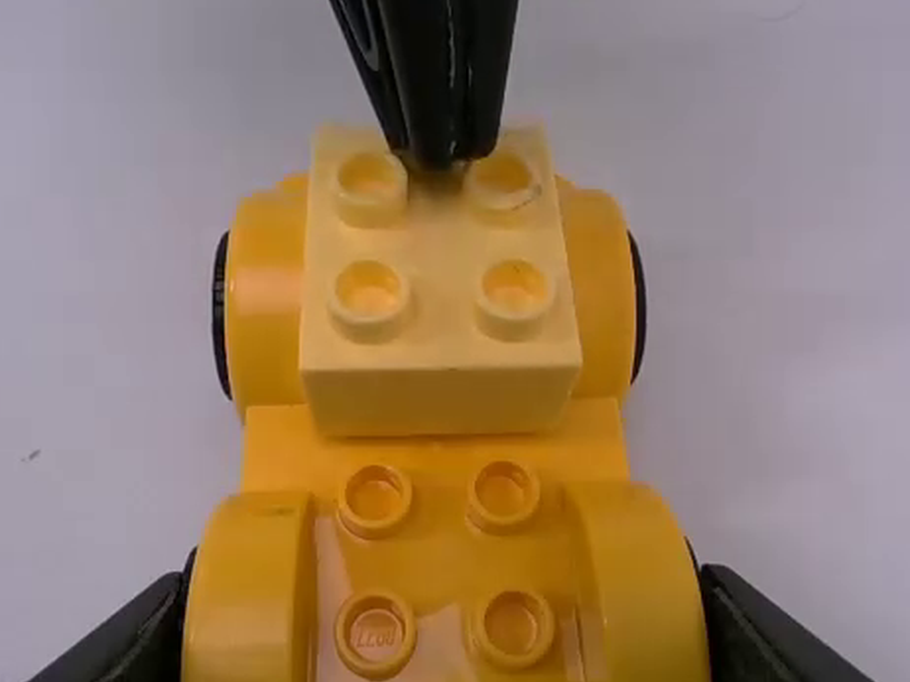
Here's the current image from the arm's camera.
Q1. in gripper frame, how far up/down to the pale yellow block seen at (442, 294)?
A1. 1.5 in up

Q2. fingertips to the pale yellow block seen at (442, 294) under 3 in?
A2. Yes

